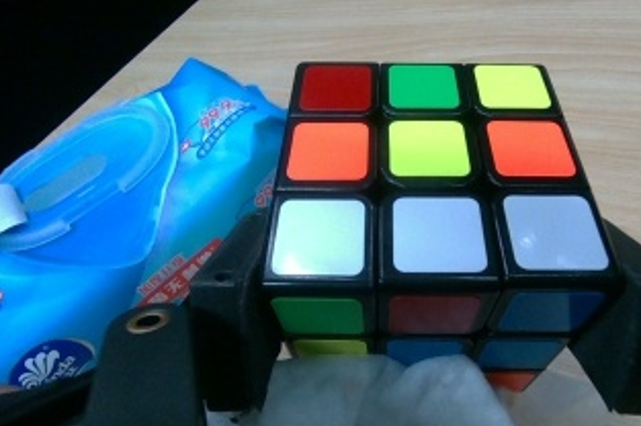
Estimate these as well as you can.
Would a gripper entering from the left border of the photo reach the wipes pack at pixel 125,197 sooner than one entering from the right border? Yes.
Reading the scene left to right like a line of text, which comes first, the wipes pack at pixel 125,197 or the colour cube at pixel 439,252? The wipes pack.
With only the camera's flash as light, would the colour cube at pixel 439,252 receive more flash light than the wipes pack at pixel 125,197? Yes.
